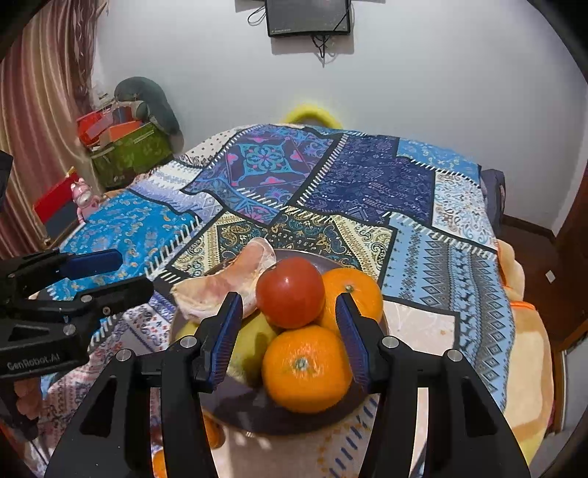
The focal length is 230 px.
Judging from the image, how far is the surface at (261, 181) from the surface at (463, 135)?
Approx. 120 cm

Please report the distance between the lens and the surface at (314, 100).
Approx. 100 cm

Straight-line distance, the surface at (306, 347) to the surface at (421, 233)?
Approx. 24 cm

Judging from the image, how far is the surface at (469, 317) from the surface at (314, 100)?
Approx. 117 cm

Which one's further back, the surface at (421, 233) or the surface at (306, 347)?
The surface at (421, 233)

Check whether the distance from the camera to the surface at (185, 79) is below 300 cm. Return a boolean.
True

Can you tell if the surface at (469, 317) is closer to the camera than the surface at (463, 135)? Return a boolean.
True

